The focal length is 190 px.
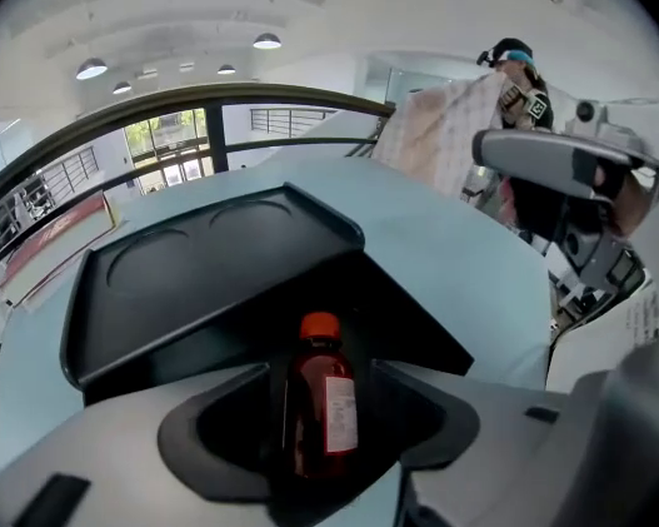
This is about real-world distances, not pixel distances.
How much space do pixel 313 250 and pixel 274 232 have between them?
0.043 m

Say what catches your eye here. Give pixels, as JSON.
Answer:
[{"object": "bottle", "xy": [323, 398]}]

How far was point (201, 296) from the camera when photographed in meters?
0.109

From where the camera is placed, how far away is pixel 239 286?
0.118 m

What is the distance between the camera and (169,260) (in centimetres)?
12.9

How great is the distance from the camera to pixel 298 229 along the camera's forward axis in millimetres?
167

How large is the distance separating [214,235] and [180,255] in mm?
34

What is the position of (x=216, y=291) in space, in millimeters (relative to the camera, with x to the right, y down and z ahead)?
(-75, 18, 114)

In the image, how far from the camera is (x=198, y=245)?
5.65 inches

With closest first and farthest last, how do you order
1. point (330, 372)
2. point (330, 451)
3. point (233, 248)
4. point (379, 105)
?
point (330, 451) → point (330, 372) → point (233, 248) → point (379, 105)

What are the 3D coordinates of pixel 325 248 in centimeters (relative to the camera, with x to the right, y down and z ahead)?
(-0.3, -1.2, 15.2)

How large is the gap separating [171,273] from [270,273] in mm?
81

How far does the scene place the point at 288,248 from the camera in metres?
0.148

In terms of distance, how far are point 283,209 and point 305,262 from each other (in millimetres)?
83

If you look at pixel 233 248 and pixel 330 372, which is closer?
pixel 330 372

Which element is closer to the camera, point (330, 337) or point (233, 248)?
point (330, 337)

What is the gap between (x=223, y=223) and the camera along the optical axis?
0.169 meters

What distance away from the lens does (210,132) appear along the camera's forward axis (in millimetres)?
553
